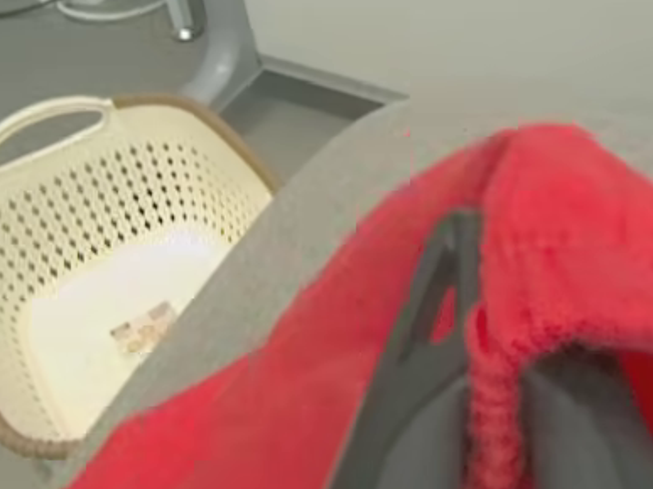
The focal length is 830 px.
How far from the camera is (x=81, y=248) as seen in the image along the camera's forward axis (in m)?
0.771

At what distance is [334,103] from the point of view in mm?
912

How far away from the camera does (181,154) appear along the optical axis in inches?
30.00

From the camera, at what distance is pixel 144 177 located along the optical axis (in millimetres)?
772

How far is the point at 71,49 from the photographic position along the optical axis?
3.485 feet

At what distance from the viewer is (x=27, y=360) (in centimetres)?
71.2
